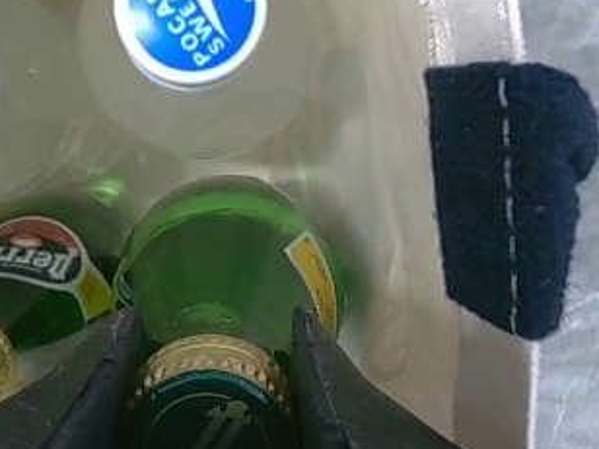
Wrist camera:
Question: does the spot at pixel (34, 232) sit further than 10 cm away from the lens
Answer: yes

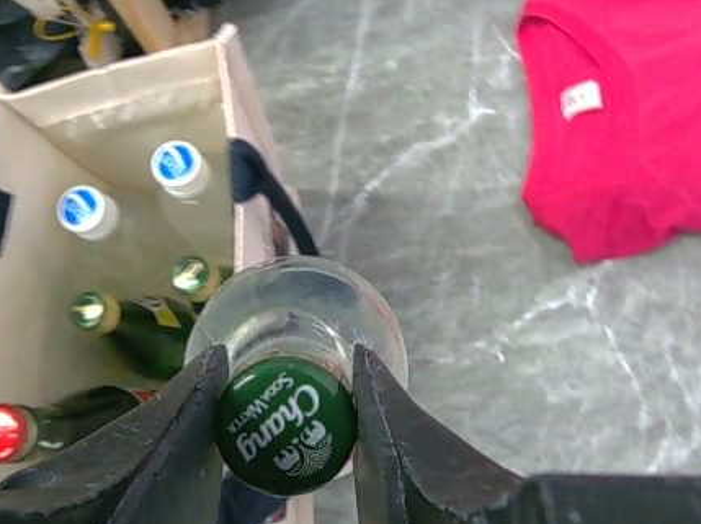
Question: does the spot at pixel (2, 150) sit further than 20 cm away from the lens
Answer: yes

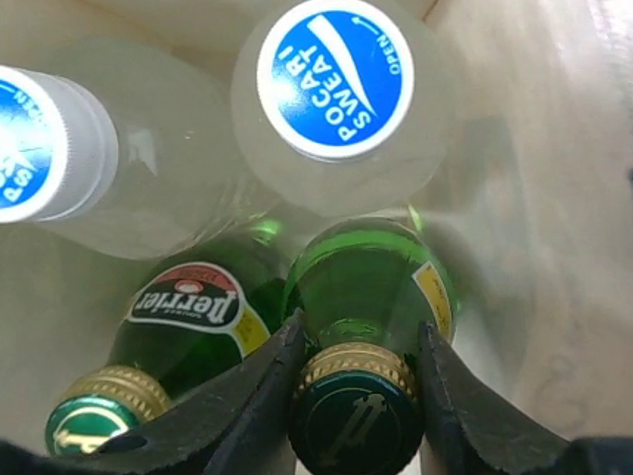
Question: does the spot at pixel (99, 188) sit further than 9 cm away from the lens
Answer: yes

